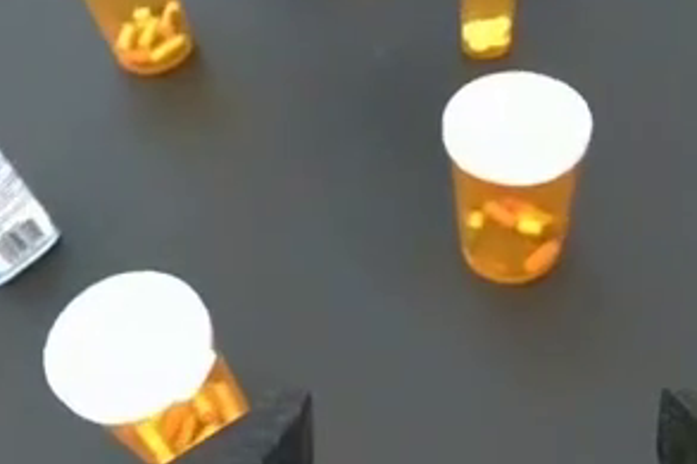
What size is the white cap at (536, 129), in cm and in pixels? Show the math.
True span ~ 4.7 cm
Endpoints: (443, 129), (591, 129)
Span in pixels = 591 - 443 = 148 px
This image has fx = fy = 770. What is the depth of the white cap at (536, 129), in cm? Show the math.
Depth = focal length * true span / span in pixels = 770 * 4.7 / 148 = 24.5 cm
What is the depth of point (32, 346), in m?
0.296
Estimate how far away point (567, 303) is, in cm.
28.7
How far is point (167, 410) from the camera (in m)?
0.210
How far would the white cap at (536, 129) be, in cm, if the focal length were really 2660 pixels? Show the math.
Depth = focal length * true span / span in pixels = 2660 * 4.7 / 148 = 84.5 cm
